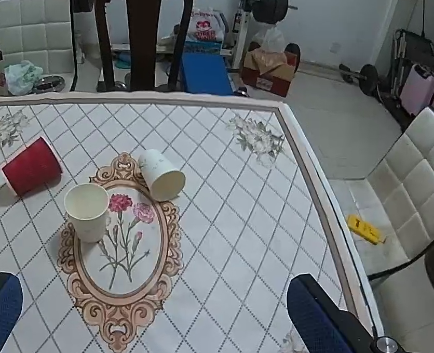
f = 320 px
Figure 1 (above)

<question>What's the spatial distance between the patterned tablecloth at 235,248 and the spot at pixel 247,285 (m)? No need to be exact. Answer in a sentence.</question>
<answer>The patterned tablecloth at 235,248 and the spot at pixel 247,285 sit about 0.08 m from each other.</answer>
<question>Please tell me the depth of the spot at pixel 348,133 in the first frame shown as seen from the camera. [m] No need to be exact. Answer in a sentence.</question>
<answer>From the lens, the spot at pixel 348,133 in the first frame shown is about 2.37 m away.</answer>
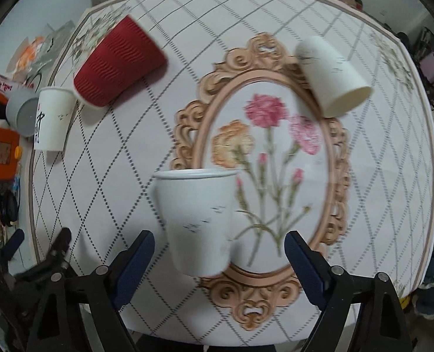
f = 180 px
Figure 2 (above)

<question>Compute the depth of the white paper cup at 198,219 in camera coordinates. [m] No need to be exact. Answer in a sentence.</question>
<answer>Seen from the camera, the white paper cup at 198,219 lies at a depth of 0.13 m.</answer>
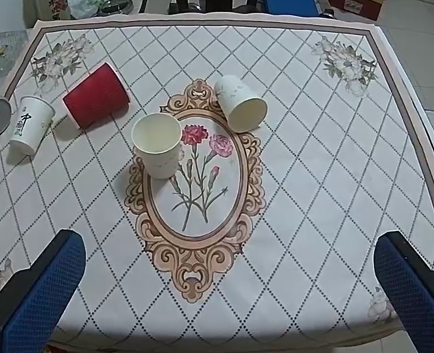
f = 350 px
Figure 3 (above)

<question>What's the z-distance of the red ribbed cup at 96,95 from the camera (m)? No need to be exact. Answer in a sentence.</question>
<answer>Measured from the camera, the red ribbed cup at 96,95 is 0.57 m away.</answer>
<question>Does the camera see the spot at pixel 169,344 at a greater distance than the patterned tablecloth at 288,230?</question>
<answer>no</answer>
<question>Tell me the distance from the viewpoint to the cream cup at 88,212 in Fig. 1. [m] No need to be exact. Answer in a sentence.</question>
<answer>Relative to the camera, the cream cup at 88,212 in Fig. 1 sits at a depth of 0.48 m.</answer>
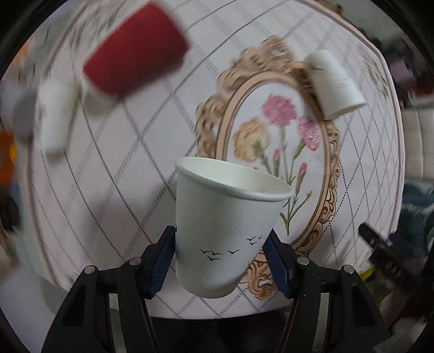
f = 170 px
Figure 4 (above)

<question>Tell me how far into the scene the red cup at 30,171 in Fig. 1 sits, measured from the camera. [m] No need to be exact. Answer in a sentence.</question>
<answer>The red cup at 30,171 in Fig. 1 sits 0.54 m from the camera.</answer>
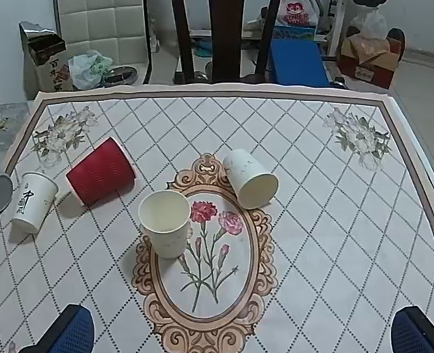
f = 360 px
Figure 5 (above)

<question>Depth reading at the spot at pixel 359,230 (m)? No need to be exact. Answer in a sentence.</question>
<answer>The camera sees the spot at pixel 359,230 at a depth of 0.58 m.</answer>
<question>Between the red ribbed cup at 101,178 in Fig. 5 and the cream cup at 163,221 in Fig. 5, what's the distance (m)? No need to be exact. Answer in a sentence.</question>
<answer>Measured in 3D, the distance from the red ribbed cup at 101,178 in Fig. 5 to the cream cup at 163,221 in Fig. 5 is 0.16 m.</answer>
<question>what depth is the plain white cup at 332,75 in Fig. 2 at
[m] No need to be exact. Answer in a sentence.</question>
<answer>Along the camera's viewing axis, the plain white cup at 332,75 in Fig. 2 is 0.14 m out.</answer>
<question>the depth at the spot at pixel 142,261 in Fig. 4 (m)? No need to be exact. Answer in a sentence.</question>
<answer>The spot at pixel 142,261 in Fig. 4 is at a depth of 0.07 m.</answer>
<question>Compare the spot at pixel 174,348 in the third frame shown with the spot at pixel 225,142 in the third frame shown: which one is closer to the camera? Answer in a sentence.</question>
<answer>In the comparison between the spot at pixel 174,348 in the third frame shown and the spot at pixel 225,142 in the third frame shown, the closer to the camera is the spot at pixel 174,348 in the third frame shown.</answer>
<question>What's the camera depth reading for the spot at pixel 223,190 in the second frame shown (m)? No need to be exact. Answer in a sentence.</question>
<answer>The spot at pixel 223,190 in the second frame shown is at a depth of 0.13 m.</answer>
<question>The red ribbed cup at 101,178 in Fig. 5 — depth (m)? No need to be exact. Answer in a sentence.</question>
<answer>From the look of it, the red ribbed cup at 101,178 in Fig. 5 is 0.59 m from the camera.</answer>
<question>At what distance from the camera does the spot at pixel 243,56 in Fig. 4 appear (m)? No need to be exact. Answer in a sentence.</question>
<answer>From the look of it, the spot at pixel 243,56 in Fig. 4 is 0.17 m from the camera.</answer>
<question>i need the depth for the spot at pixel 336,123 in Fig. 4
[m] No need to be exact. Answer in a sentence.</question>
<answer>Measured from the camera, the spot at pixel 336,123 in Fig. 4 is 0.20 m away.</answer>
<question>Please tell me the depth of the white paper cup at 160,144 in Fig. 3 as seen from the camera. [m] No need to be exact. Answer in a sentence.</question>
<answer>From the lens, the white paper cup at 160,144 in Fig. 3 is about 0.50 m away.</answer>
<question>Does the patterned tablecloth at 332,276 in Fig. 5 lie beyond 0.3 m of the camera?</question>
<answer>yes</answer>
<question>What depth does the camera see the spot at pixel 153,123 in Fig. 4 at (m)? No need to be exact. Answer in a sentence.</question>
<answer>The picture puts the spot at pixel 153,123 in Fig. 4 at a depth of 0.17 m.</answer>
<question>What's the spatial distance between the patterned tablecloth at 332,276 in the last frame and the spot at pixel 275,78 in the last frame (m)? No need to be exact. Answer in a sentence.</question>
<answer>A straight line from the patterned tablecloth at 332,276 in the last frame to the spot at pixel 275,78 in the last frame would be 1.51 m long.</answer>
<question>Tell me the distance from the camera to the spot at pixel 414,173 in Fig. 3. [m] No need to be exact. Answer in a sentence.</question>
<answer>From the lens, the spot at pixel 414,173 in Fig. 3 is about 0.57 m away.</answer>
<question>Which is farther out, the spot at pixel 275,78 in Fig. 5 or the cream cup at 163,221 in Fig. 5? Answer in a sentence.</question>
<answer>Between the spot at pixel 275,78 in Fig. 5 and the cream cup at 163,221 in Fig. 5, the one lying at greater depth is the spot at pixel 275,78 in Fig. 5.</answer>
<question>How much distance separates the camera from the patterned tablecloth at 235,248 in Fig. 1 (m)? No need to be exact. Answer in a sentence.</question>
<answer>The distance between the lens and the patterned tablecloth at 235,248 in Fig. 1 is 0.59 m.</answer>
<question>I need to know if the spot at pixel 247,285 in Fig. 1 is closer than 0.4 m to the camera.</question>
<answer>no</answer>
